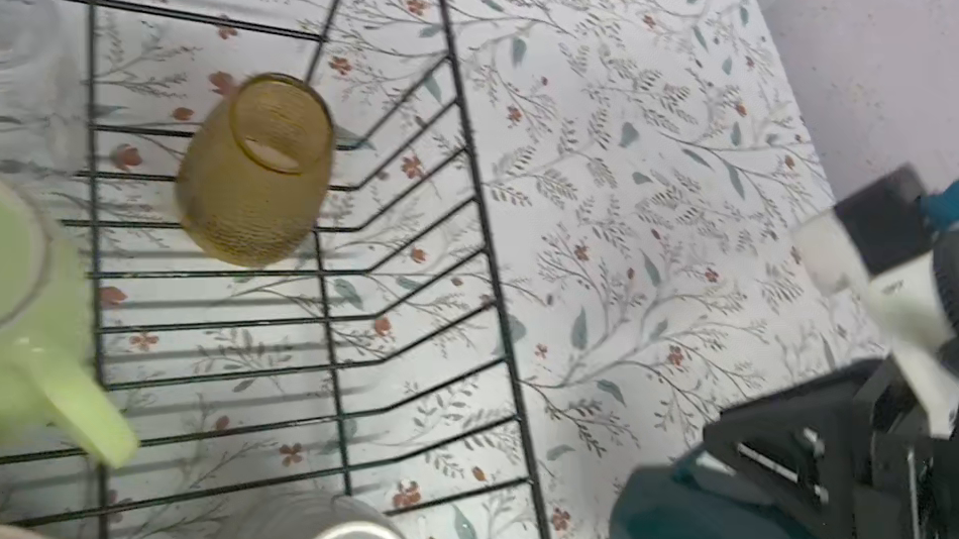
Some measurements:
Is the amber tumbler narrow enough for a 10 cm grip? Yes
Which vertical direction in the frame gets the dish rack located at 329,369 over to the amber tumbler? Up
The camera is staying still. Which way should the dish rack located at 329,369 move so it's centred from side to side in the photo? Right
